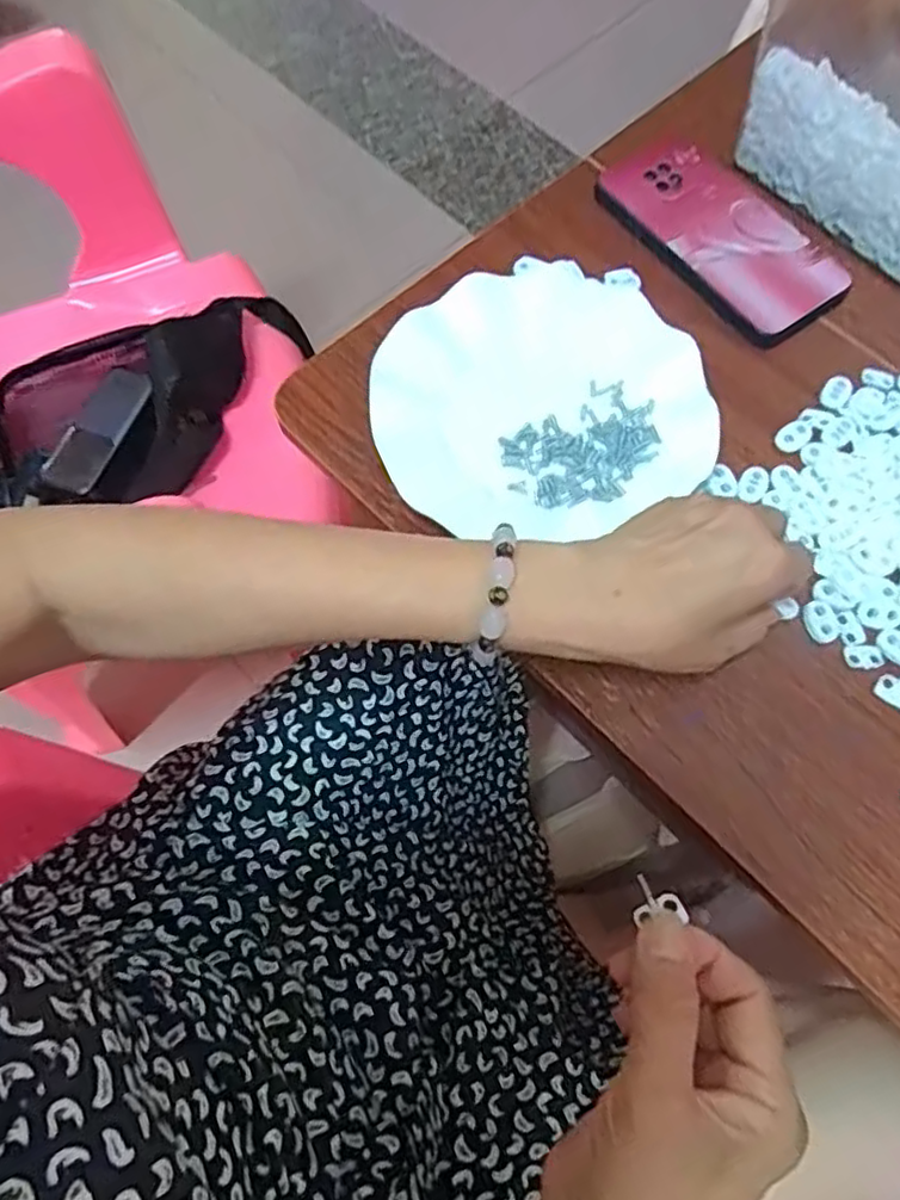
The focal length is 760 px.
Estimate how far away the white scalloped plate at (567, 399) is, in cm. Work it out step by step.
Edges: (369, 408), (718, 408)
Actual size across the view: about 20.0 cm
Size in the image = 718 - 369 = 349 px
Distance = focal length * actual size / size in the image = 760 * 20.0 / 349 = 43.6 cm
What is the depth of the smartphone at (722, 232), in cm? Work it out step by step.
Edges: (636, 155), (815, 320)
Actual size across the view: about 15.6 cm
Size in the image = sqrt((815 - 636)^2 + (320 - 155)^2) = 243 px
Distance = focal length * actual size / size in the image = 760 * 15.6 / 243 = 48.8 cm
